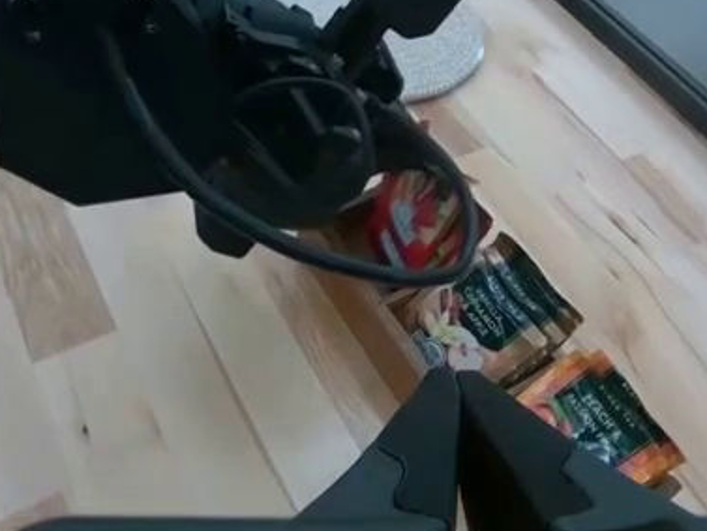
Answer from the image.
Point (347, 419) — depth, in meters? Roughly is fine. about 0.34 meters
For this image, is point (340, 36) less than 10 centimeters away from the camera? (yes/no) no
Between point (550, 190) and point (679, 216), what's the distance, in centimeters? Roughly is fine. about 10 centimeters
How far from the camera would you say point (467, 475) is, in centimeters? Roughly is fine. about 9 centimeters
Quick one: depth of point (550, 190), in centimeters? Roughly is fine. about 46 centimeters
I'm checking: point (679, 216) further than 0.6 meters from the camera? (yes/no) no
